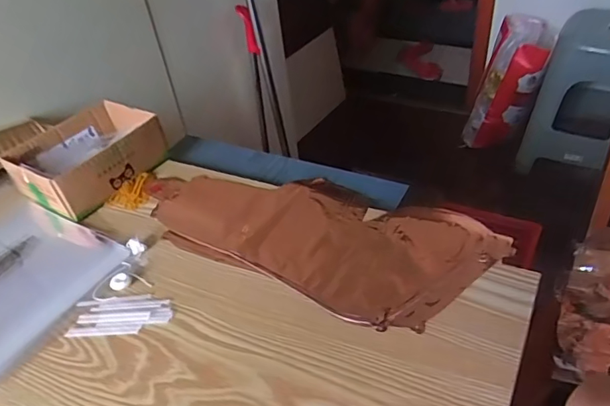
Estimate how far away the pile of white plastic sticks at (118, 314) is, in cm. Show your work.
Edges: (73, 324), (173, 316)
Physical size ~ 10.9 cm
Apparent size = sqrt((173 - 73)**2 + (324 - 316)**2) = 100 px
Focal length ~ 500 px
Distance from the camera = focal length * physical size / apparent size = 500 * 10.9 / 100 = 54.5 cm
